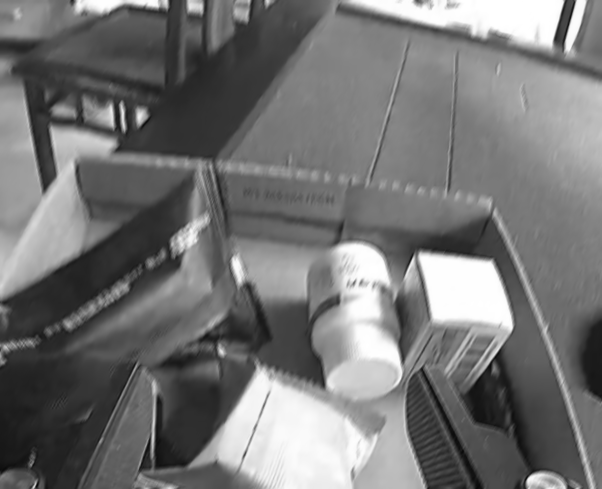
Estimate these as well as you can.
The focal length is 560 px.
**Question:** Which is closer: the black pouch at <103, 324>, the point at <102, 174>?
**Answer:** The black pouch at <103, 324>.

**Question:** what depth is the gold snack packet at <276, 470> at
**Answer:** About 13.9 centimeters.

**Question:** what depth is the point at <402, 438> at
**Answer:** About 19.8 centimeters.

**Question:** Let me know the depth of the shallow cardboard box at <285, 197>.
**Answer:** About 25.3 centimeters.

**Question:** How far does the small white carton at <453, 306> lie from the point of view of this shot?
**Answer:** About 18.9 centimeters.

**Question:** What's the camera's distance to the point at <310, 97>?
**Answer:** About 40.2 centimeters.

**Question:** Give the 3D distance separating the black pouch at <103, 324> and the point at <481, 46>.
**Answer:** About 50.3 centimeters.

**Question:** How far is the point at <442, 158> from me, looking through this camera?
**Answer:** About 35.8 centimeters.

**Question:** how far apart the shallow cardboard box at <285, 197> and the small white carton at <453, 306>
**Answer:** About 9.8 centimeters.

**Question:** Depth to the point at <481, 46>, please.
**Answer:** About 53.1 centimeters.

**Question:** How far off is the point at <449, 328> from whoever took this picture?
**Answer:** About 18.8 centimeters.

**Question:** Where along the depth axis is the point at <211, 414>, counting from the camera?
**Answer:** About 19.2 centimeters.

